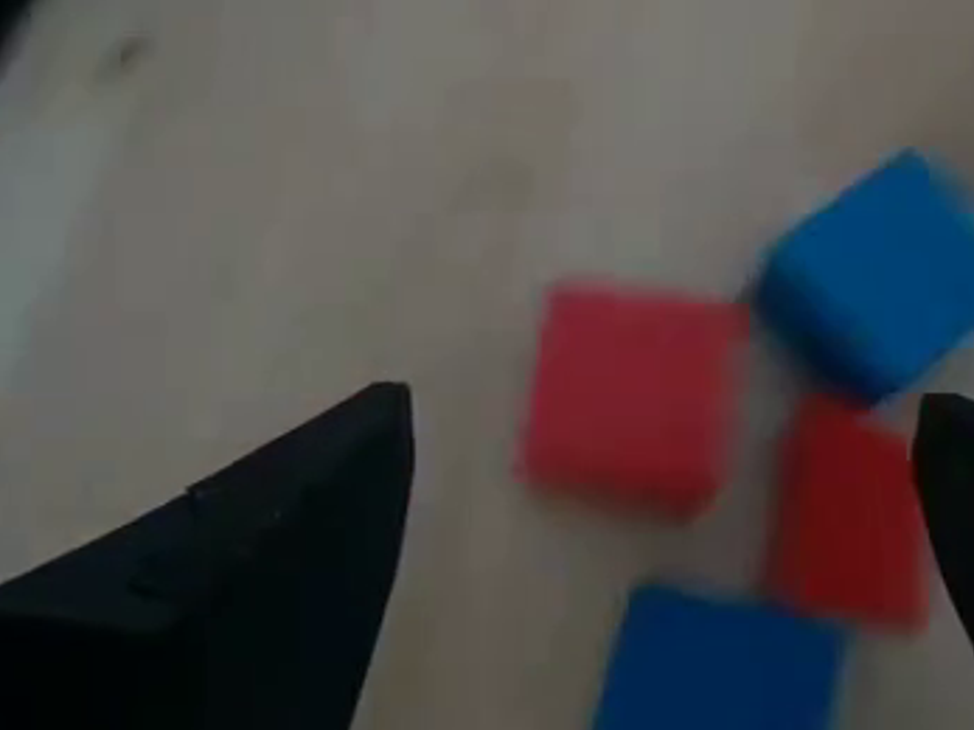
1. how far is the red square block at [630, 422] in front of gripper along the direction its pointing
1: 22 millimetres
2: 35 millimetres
1
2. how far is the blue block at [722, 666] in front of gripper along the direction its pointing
9 millimetres
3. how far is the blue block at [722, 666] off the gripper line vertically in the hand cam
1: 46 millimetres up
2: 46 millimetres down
2
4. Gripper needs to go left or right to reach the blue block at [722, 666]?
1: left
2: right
2
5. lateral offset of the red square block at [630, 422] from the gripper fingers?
3 millimetres to the left
